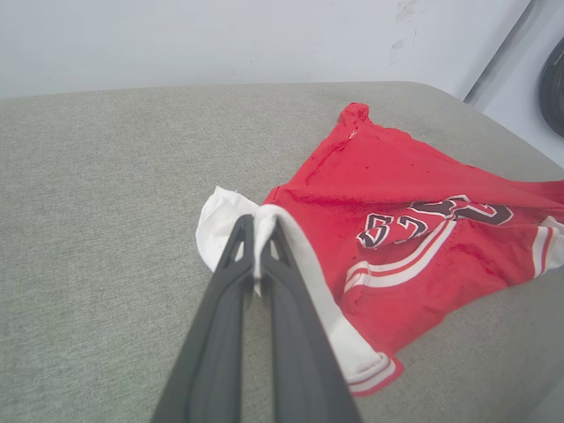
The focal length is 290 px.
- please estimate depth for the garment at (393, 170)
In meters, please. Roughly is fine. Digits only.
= 0.34
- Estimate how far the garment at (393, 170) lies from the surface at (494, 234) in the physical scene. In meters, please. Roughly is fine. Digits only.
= 0.12
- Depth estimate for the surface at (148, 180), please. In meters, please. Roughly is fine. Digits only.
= 0.26
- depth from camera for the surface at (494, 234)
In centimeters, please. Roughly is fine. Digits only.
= 28
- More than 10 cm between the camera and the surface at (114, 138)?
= yes
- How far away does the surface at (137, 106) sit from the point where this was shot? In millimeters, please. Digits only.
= 348
